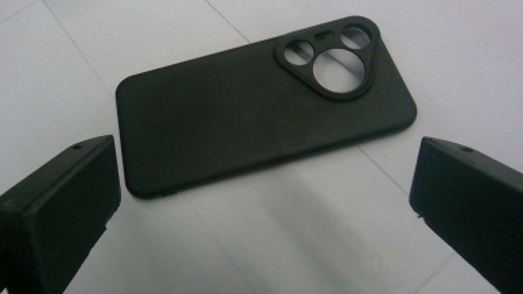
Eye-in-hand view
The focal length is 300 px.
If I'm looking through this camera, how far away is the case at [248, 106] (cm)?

16.8 centimeters

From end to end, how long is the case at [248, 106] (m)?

0.162 meters

